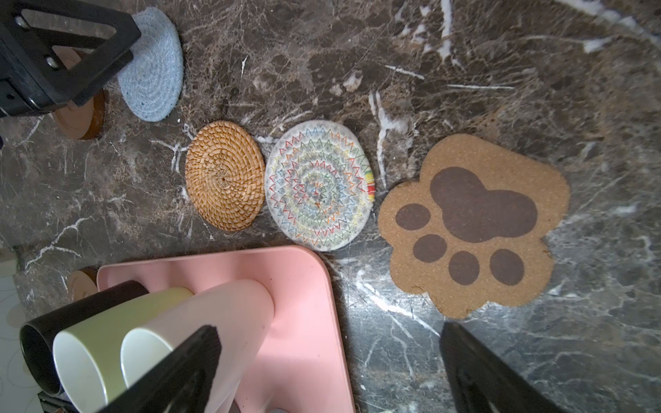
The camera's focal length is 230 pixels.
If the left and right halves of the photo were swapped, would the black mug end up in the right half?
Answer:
yes
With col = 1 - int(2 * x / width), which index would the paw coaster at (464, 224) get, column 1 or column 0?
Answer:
column 0
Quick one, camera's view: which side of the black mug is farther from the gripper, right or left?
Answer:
left
